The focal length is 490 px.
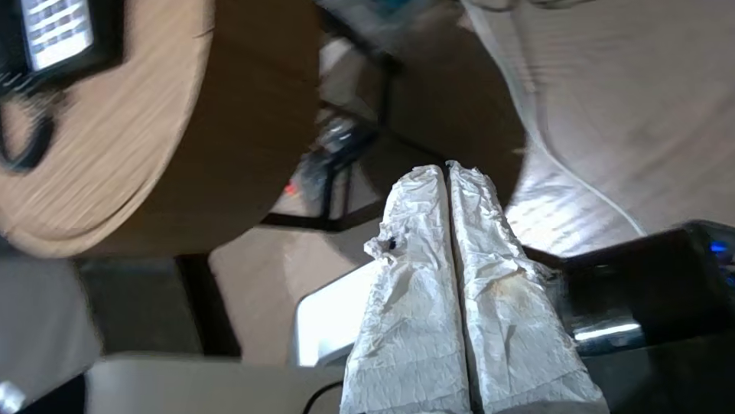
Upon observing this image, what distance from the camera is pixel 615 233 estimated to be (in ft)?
2.477

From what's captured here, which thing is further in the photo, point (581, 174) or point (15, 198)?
point (581, 174)

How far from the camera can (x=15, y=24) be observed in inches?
18.37

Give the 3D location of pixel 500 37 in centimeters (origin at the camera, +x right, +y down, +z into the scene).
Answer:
(24.3, -31.1, 87.9)

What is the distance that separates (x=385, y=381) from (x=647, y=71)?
82.8 centimetres

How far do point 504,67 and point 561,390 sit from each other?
34.43 inches

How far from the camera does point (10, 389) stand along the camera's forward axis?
742 millimetres

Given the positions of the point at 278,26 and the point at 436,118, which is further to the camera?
the point at 436,118

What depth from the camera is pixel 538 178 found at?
0.823 meters

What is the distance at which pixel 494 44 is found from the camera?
0.886 metres

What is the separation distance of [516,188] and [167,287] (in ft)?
2.500

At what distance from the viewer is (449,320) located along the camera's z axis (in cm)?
8.2

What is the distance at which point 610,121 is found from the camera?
0.765 m

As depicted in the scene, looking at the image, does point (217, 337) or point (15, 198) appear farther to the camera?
point (217, 337)

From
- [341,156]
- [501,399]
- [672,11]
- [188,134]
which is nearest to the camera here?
[501,399]

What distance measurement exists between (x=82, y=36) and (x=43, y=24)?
2.01 inches

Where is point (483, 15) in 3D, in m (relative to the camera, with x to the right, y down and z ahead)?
(0.218, -0.360, 0.905)

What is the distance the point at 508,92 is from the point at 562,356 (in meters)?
0.849

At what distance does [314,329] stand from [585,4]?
691 millimetres

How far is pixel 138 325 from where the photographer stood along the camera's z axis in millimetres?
975

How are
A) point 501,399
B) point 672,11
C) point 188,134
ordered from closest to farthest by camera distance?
point 501,399 < point 188,134 < point 672,11

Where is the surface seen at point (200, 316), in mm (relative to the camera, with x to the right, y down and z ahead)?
(-378, 247, 1131)

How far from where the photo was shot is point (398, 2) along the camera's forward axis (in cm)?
83.8
